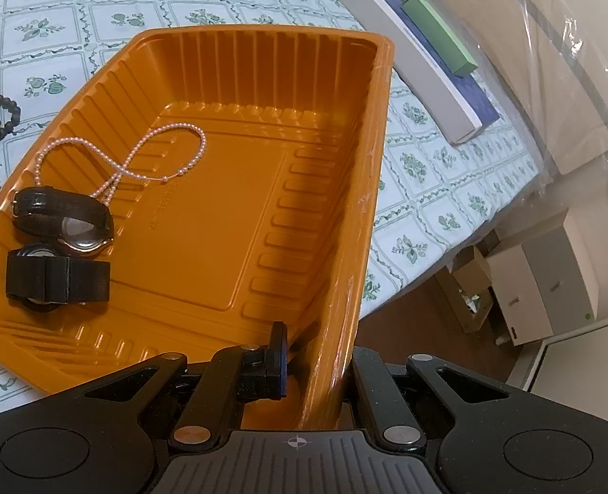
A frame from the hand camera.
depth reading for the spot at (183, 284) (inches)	8
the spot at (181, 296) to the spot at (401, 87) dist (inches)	19
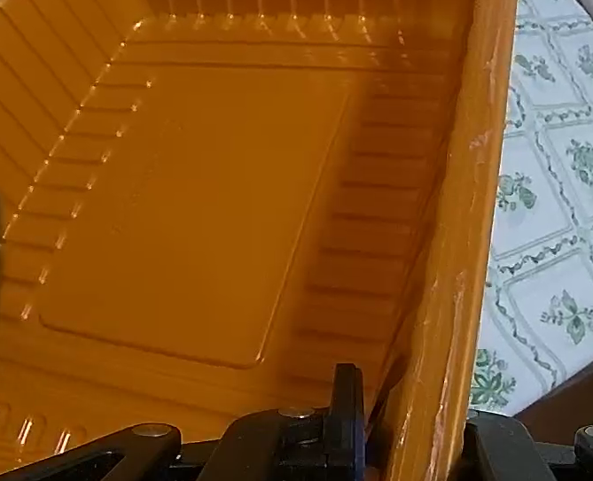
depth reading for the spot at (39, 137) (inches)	9
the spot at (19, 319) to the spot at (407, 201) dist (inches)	5
